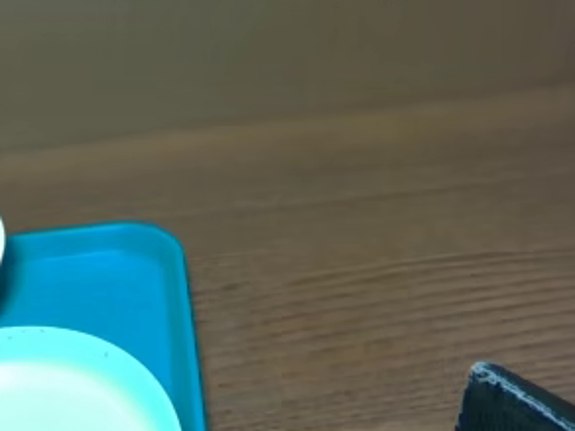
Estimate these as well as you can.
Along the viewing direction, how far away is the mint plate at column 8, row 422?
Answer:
30.7 cm or so.
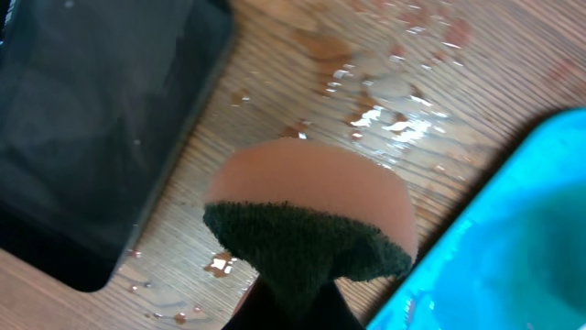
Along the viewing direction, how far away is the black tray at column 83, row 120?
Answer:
26.1 cm or so.
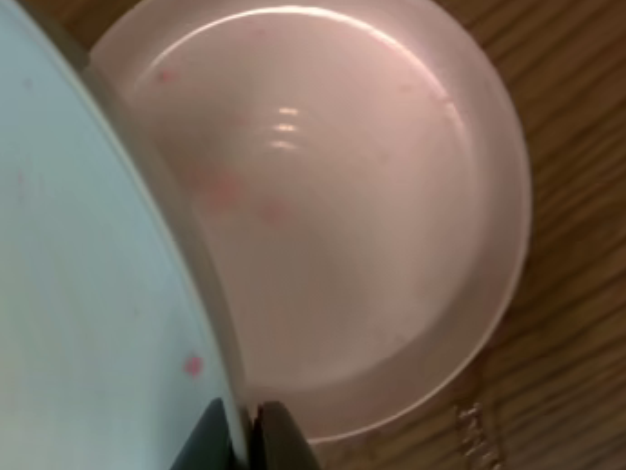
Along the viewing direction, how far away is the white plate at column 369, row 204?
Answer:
24.3 cm or so.
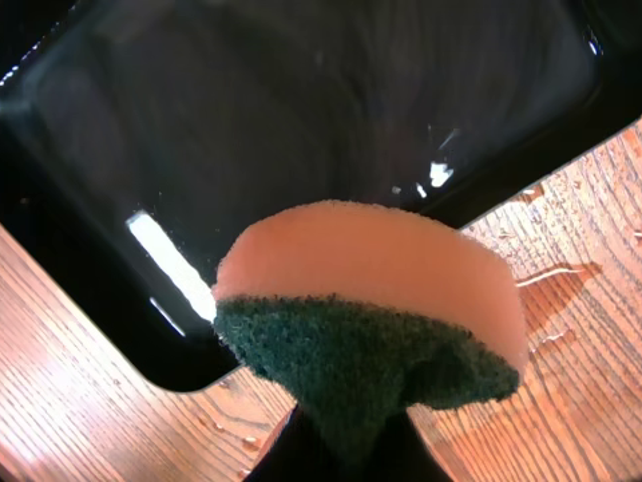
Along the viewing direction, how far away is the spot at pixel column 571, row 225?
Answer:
21.3 cm or so.
